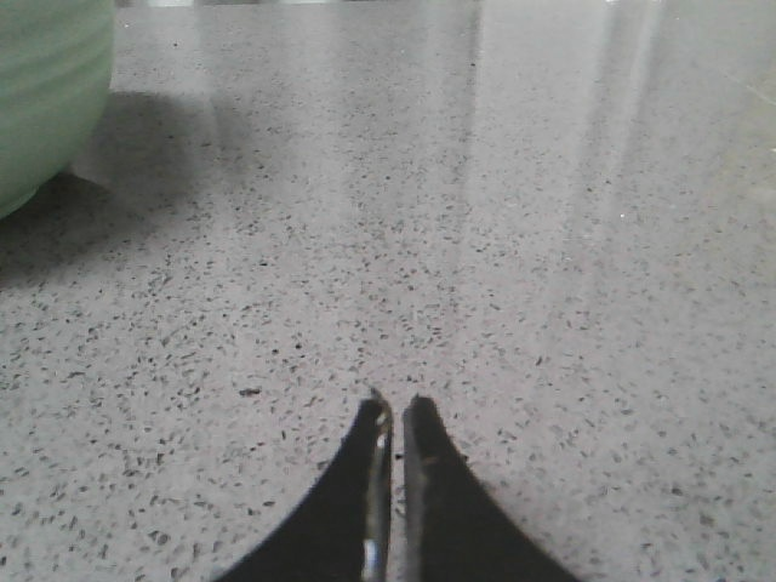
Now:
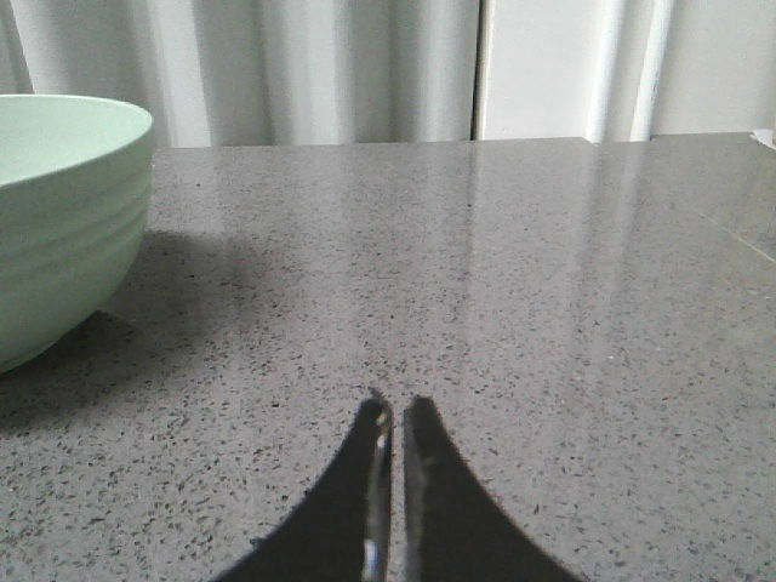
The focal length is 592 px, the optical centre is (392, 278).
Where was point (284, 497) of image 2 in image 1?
[274, 350]
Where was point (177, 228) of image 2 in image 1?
[153, 88]
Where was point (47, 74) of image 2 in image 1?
out of view
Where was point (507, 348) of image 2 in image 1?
[511, 208]
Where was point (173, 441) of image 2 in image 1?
[156, 299]
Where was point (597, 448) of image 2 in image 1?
[604, 302]
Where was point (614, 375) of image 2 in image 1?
[624, 232]
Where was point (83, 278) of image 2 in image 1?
[41, 121]
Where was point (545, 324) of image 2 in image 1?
[552, 183]
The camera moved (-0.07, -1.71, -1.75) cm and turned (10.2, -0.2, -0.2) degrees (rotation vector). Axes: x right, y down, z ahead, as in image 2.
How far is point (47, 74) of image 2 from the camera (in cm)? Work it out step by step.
Same point in image 1: out of view, so can't triangulate
Estimated depth ≈ 57.0 cm
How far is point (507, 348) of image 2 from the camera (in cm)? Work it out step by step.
Same point in image 1: (511, 208)
Lens distortion: small
Without the rotation = (511, 208) rotated by (-10.2, 0.2, 0.2) degrees = (513, 314)
Disparity in y = 314 - 348 = -34 px
Pixels from centre = 314 - 278 = 36 px
Depth = (focal length * move down - pixels from centre * move ahead) / disparity = (592 * (-1.71) - 36 * (-1.75)) / (-34) = (-1012.32 - (-63)) / (-34) = -949.32 / (-34) = 27.9 cm
